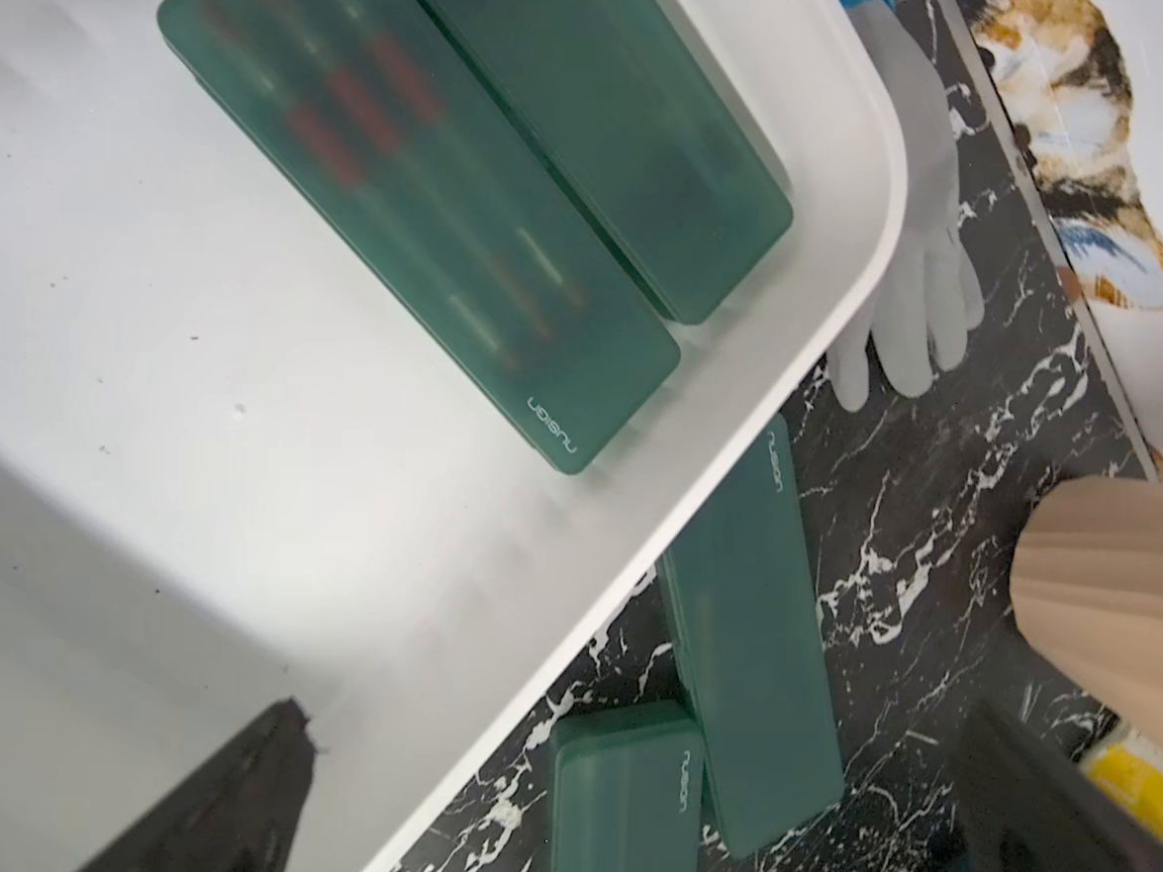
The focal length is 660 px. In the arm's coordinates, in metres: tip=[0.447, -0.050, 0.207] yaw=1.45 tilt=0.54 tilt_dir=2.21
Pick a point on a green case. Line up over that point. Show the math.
Green case: pixel (299, 32)
Spot straight below the gripper: (449, 443)
Gap right in the image ≈ -0.046 m
Gap up in the image ≈ 0.136 m
Image right, in the arm's axes = (cos(yaw), sin(yaw)) = (cos(1.45), sin(1.45)) = (0.121, 0.993)
Image up, in the arm's axes = (-sin(yaw), cos(yaw)) = (-0.993, 0.121)
Move = gap right · image right + gap up · image up = -0.046 · (0.121, 0.993) + 0.136 · (-0.993, 0.121) = (-0.141, -0.029) m
New position = tip + move = (0.447, -0.050) + (-0.141, -0.029) = (0.306, -0.079) m
Distance to move = √((-0.141)² + (-0.029)²) = 0.144 m
Already lined up (within 0.02 m)? 0.144 ≥ 0.02, so no
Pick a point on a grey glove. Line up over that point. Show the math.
Grey glove: pixel (920, 316)
Spot straight below the gripper: (449, 443)
Gap right in the image ≈ 0.223 m
Gap up in the image ≈ 0.045 m
Image right, in the arm's axes = (cos(yaw), sin(yaw)) = (cos(1.45), sin(1.45)) = (0.121, 0.993)
Image up, in the arm's axes = (-sin(yaw), cos(yaw)) = (-0.993, 0.121)
Move = gap right · image right + gap up · image up = 0.223 · (0.121, 0.993) + 0.045 · (-0.993, 0.121) = (-0.018, 0.227) m
New position = tip + move = (0.447, -0.050) + (-0.018, 0.227) = (0.429, 0.177) m
Distance to move = √((-0.018)² + 0.227²) = 0.228 m
Already lined up (within 0.02 m)? 0.228 ≥ 0.02, so no
